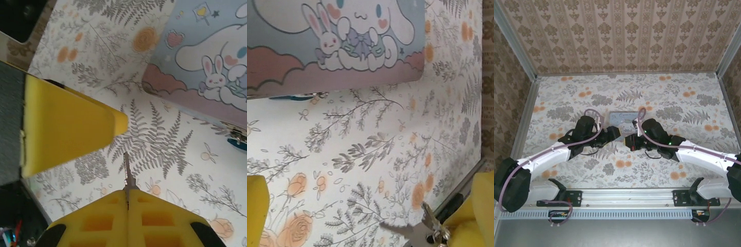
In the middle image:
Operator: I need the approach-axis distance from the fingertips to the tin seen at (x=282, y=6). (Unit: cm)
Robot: Around 4.4 cm forward.
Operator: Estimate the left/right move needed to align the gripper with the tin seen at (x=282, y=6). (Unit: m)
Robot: It's 0.036 m to the left.
